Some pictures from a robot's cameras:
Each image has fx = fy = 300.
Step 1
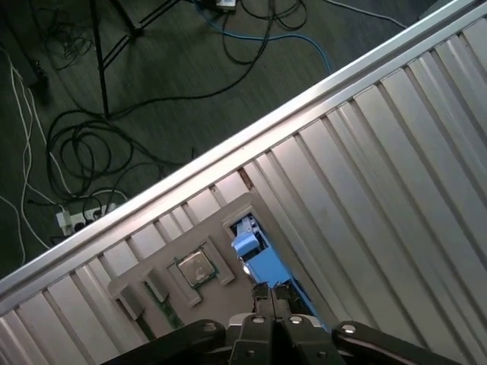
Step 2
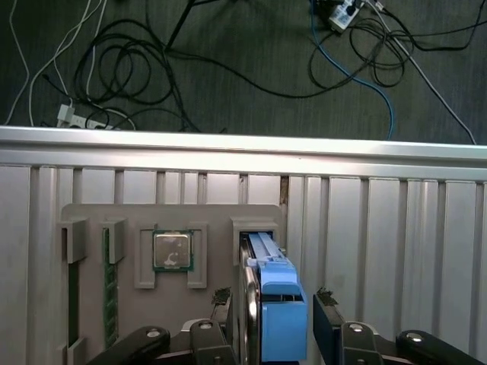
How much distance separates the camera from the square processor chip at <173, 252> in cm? Approximately 27.0 centimetres.
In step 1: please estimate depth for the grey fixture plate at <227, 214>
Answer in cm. 35.7 centimetres.
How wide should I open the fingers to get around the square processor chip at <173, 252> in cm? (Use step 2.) Close to 3.5 centimetres.
